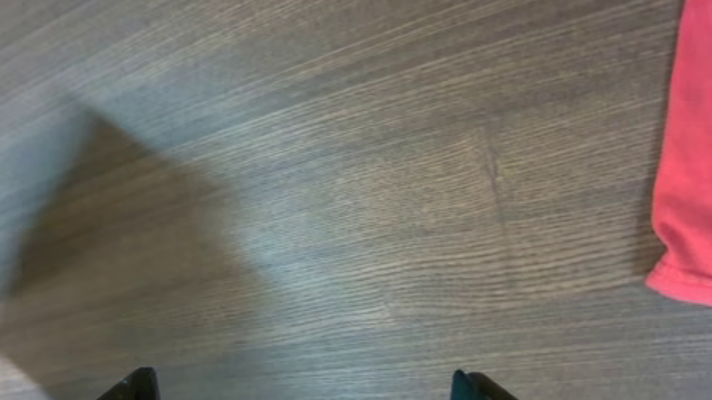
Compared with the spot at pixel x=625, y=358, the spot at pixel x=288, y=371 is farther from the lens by 6 cm.
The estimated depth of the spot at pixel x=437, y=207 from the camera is 30 cm.
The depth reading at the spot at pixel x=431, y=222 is 30 cm.
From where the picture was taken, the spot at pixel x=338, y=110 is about 32 cm away.
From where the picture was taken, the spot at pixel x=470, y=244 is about 30 cm away.
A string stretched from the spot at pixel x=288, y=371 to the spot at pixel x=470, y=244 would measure 15 cm.
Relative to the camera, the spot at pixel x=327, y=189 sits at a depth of 32 cm.
